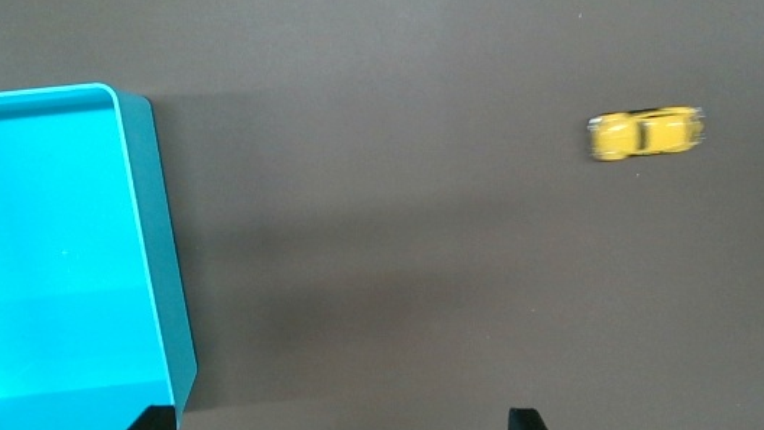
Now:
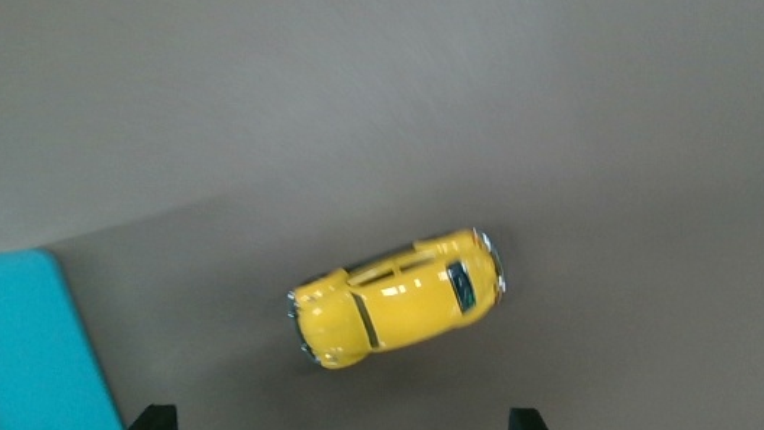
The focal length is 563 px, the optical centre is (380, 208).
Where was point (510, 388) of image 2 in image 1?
[379, 224]
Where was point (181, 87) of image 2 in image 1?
[244, 23]
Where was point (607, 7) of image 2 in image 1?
[472, 38]
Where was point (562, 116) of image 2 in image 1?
[437, 88]
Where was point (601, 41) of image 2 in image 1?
[465, 55]
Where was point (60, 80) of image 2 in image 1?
[178, 2]
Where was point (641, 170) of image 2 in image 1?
[471, 126]
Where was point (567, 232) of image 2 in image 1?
[427, 149]
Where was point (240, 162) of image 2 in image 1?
[266, 71]
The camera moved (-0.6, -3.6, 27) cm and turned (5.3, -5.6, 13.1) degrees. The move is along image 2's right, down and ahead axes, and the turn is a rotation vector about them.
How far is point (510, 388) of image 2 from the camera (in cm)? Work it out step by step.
Match in image 1: (379, 224)
Lens distortion: small
Without the rotation = (379, 224) rotated by (-5.3, 5.6, -13.1) degrees = (444, 270)
Parallax in y = 270 − 388 = -118 px
Pixels from centre = 270 − 208 = 62 px
Depth = (focal length × move down − pixels from centre × move ahead) ÷ parallax = (563 × (-3.6) − 62 × 27) ÷ (-118) = (-2026.8 − 1674) ÷ (-118) = -3700.8 ÷ (-118) = 31.4 cm
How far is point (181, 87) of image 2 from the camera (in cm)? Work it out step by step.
Match in image 1: (244, 23)
Lens distortion: small
Without the rotation = (244, 23) rotated by (-5.3, 5.6, -13.1) degrees = (272, 110)
Parallax in x = 272 − 181 = 91 px
Pixels from centre = 272 − 380 = -108 px
Depth = (focal length × move right − pixels from centre × move ahead) ÷ parallax = (563 × (-0.6) − (-108) × 27) ÷ 91 = (-337.8 − (-2916)) ÷ 91 = 2578.2 ÷ 91 = 28.3 cm
